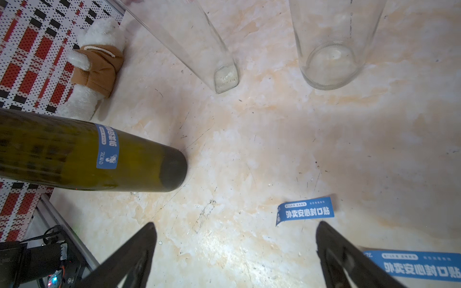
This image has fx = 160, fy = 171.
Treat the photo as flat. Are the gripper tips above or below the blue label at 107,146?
below

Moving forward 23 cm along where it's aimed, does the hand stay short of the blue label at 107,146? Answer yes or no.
no

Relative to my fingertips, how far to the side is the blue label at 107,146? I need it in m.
0.148 to the left

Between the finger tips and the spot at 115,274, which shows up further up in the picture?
the finger tips

